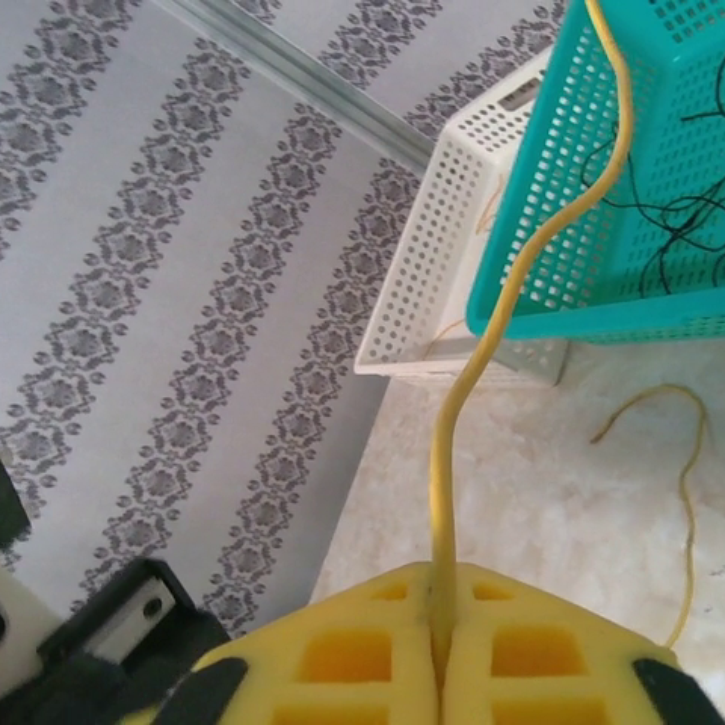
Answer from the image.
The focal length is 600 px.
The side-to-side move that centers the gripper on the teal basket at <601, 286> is 13.3 cm to the right.
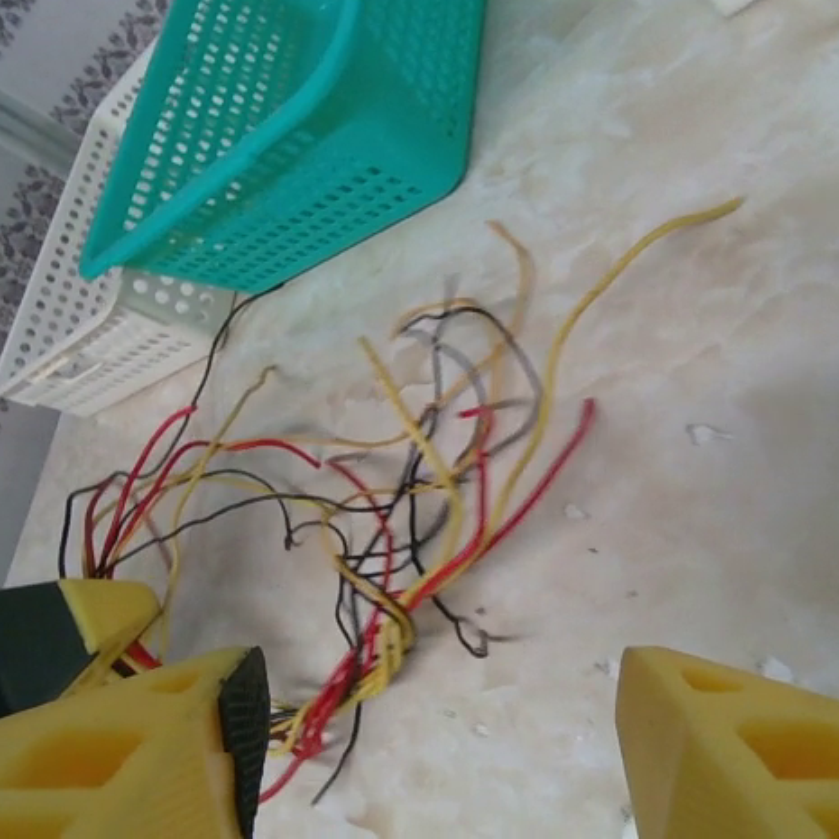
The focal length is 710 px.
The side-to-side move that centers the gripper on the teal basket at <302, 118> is 5.3 cm to the left.
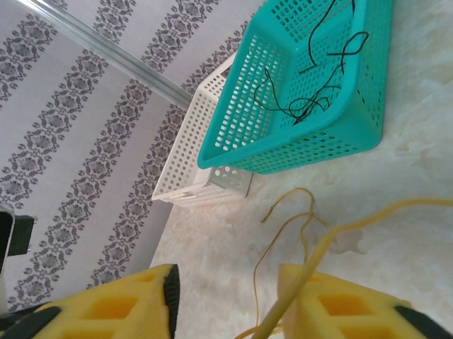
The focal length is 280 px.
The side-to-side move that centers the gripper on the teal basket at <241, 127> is 2.6 cm to the right.
